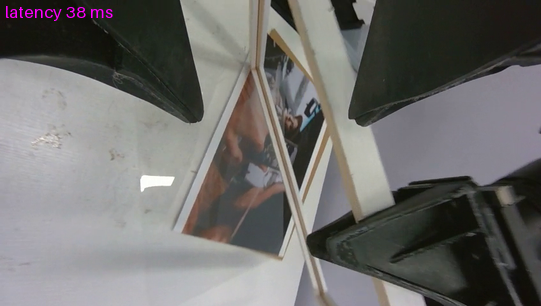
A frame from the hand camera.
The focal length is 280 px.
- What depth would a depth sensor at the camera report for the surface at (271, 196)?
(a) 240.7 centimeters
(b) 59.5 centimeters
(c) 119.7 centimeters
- (b) 59.5 centimeters
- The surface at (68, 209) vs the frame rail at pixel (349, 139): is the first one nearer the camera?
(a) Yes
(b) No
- (b) No
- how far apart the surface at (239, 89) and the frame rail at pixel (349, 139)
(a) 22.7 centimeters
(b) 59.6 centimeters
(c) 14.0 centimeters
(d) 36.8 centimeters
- (d) 36.8 centimeters
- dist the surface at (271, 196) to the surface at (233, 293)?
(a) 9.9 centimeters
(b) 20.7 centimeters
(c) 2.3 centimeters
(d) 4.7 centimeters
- (b) 20.7 centimeters
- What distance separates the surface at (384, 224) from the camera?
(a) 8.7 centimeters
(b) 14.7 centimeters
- (b) 14.7 centimeters
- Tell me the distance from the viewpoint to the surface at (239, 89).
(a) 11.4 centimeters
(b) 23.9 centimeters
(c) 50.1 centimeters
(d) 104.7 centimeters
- (c) 50.1 centimeters
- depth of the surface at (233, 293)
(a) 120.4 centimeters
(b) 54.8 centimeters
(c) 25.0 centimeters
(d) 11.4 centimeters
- (b) 54.8 centimeters
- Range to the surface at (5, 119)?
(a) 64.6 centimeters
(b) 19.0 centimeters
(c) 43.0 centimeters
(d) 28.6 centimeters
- (d) 28.6 centimeters
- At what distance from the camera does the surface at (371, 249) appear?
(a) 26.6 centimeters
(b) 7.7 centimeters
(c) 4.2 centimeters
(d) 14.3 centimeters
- (d) 14.3 centimeters
